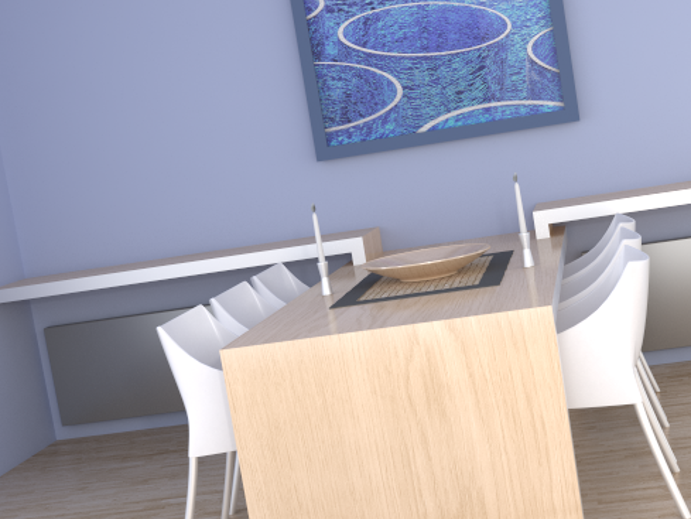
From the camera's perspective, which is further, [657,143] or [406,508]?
[657,143]

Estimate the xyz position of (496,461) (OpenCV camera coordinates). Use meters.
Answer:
(0.45, 0.60, 3.67)

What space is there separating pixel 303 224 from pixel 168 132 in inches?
31.3

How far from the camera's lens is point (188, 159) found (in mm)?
6168

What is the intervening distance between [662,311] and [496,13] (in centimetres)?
158

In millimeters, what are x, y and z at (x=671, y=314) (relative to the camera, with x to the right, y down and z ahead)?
(1515, 256, 5736)

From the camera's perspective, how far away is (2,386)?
6.02m

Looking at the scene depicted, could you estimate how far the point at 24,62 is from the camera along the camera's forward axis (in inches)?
247

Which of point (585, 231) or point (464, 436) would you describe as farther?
point (585, 231)

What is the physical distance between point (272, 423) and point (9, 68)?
3.21 metres

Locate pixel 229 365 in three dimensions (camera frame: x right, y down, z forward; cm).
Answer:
(-35, 32, 379)

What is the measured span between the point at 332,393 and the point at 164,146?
276cm

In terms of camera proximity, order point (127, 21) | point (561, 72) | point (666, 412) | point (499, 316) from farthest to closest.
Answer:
point (127, 21), point (561, 72), point (666, 412), point (499, 316)

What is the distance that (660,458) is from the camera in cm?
372

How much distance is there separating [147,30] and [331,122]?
1.02 meters

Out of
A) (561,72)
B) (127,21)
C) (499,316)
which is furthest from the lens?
(127,21)

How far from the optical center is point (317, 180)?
6.06 meters

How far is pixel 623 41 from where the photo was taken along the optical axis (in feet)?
18.7

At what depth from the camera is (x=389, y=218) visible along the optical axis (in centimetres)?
602

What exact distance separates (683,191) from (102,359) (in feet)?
9.64

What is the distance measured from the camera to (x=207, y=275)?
622cm

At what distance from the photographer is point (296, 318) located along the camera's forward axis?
419 centimetres

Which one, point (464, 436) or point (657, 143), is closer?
point (464, 436)
